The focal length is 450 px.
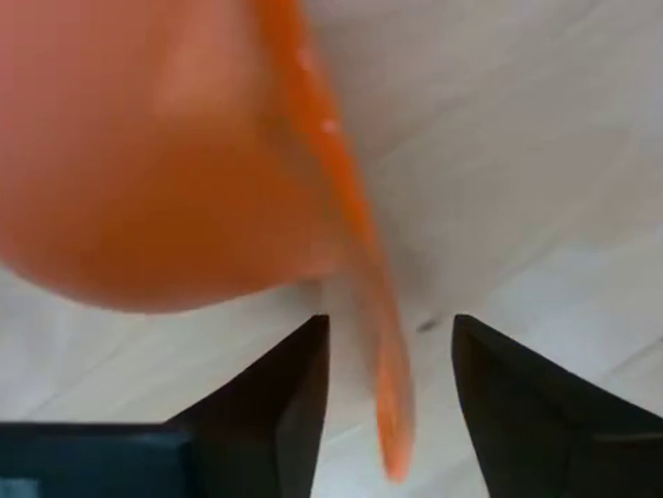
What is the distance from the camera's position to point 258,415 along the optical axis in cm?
6.0

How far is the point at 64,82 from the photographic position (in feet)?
0.306

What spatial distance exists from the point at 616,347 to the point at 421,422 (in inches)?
2.64

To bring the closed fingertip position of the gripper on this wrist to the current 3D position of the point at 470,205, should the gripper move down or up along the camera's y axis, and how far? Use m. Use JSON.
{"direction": "up", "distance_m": 0.031}

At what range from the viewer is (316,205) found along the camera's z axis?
0.353ft

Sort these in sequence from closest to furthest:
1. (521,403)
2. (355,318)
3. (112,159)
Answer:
(521,403) < (112,159) < (355,318)

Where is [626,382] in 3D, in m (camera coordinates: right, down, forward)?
(0.099, 0.045, 0.145)

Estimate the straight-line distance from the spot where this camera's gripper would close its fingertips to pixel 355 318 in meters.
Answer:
0.014

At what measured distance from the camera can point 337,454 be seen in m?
0.140

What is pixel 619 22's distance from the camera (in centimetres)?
10.3

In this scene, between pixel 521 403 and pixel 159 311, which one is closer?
pixel 521 403

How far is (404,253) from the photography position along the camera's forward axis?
118mm

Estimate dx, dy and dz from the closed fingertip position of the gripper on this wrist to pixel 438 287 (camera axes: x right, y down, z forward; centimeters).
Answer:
(1.5, -1.0, 1.4)

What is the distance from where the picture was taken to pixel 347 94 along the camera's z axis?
10.1 centimetres

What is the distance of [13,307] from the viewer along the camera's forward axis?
110mm

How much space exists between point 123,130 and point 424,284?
82 millimetres

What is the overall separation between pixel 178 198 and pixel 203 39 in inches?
1.36

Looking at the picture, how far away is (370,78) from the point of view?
0.101m

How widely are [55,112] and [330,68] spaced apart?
0.059 meters

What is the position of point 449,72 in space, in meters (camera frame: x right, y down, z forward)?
(0.027, -0.041, 0.103)

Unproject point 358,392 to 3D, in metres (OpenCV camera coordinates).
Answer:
(0.008, 0.042, 0.132)

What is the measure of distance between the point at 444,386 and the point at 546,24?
10.1 cm

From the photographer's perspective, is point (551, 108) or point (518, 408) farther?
point (551, 108)

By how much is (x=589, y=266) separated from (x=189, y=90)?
116mm

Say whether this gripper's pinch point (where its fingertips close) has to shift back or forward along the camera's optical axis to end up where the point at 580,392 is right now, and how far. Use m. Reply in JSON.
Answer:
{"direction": "back", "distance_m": 0.043}

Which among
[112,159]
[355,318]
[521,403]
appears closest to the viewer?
[521,403]

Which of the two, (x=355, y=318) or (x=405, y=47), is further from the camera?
(x=355, y=318)
